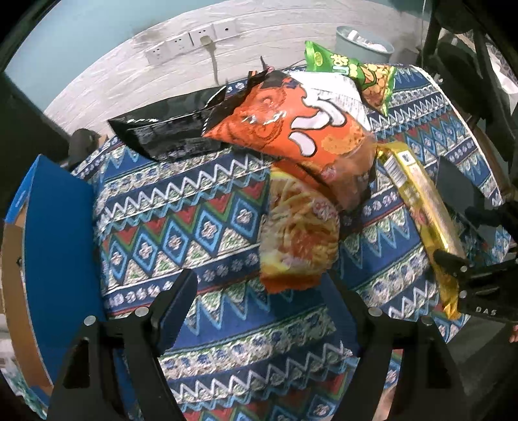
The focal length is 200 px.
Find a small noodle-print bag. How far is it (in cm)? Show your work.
Position in the image: (298, 236)
Edges: (291, 289), (308, 186)
Span in the image = sqrt((308 - 291)^2 + (289 - 186)^2) = 104 px
True span ≈ 7.2 cm
Distance = focal length * true span / span in the image = 200 * 7.2 / 104 = 13.8 cm
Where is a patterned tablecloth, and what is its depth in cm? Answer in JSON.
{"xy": [181, 223], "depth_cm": 18.9}
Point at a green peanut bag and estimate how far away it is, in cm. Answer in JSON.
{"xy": [363, 74], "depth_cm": 16.6}
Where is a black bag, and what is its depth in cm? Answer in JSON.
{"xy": [168, 130], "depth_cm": 14.8}
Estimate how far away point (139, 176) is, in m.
0.201
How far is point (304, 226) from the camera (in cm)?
13.4
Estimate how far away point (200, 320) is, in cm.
16.0
